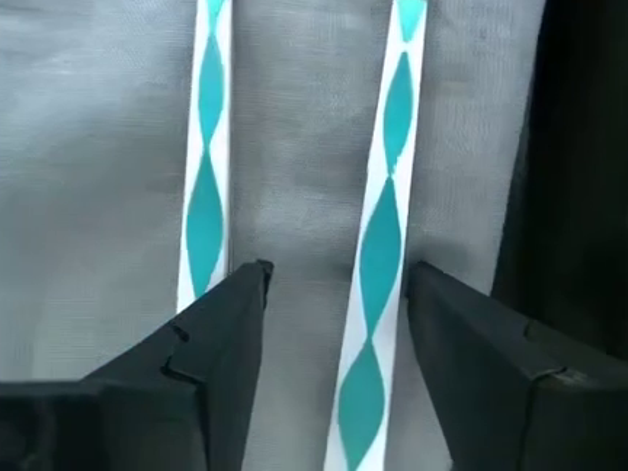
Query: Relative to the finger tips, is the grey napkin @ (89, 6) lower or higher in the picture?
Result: higher
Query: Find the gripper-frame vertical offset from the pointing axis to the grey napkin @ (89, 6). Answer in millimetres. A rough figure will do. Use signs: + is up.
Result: +62
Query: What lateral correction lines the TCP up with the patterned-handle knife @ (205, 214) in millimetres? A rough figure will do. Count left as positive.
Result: +32
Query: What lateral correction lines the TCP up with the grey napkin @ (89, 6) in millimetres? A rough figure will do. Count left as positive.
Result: +60
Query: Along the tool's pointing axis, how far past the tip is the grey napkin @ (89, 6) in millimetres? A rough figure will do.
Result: 22
